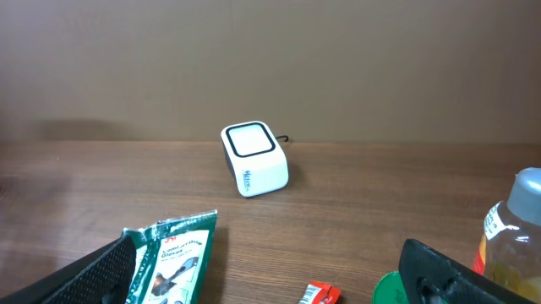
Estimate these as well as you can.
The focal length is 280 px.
Figure out whether the small bottle @ <511, 228> lies left or right of the hand. right
Is the white scanner @ <253, 160> sitting left or right of the fingertips? left
What distance is the green packet @ <169, 252> from the robot's fingertips? No need to be exact. roughly 27 centimetres
The small bottle @ <511, 228> — depth? No need to be exact. roughly 18 centimetres
